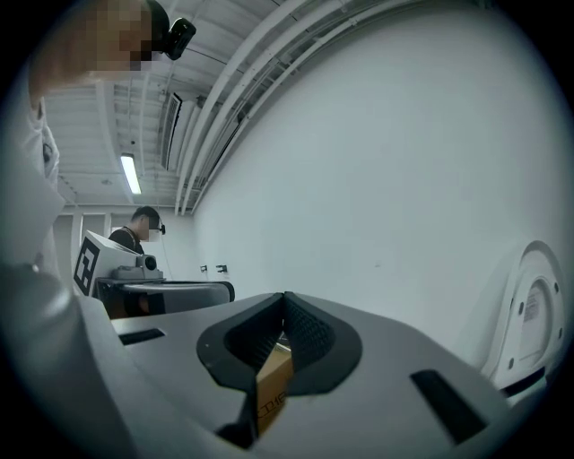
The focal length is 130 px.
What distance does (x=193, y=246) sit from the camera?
124.10 inches

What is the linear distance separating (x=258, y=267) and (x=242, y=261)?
0.29 m

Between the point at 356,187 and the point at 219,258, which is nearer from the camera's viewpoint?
the point at 356,187

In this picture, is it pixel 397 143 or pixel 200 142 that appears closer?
pixel 397 143

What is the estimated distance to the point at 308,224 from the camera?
2.556 feet

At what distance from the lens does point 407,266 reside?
1.431ft

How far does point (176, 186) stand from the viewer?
2.33 m

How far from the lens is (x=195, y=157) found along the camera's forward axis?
1588 millimetres

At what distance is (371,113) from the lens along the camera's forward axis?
1.590 feet

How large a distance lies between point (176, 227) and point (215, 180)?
227.2cm

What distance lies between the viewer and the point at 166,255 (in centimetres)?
273.1

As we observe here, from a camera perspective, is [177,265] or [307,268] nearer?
[307,268]

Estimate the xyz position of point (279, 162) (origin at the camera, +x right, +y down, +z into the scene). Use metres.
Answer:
(-0.057, -0.476, 0.935)

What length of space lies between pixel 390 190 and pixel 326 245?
0.40 metres

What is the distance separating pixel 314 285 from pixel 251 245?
2.252 ft

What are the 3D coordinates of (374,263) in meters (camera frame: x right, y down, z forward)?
(0.388, 0.158, 0.533)

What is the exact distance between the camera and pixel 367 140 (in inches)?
20.65
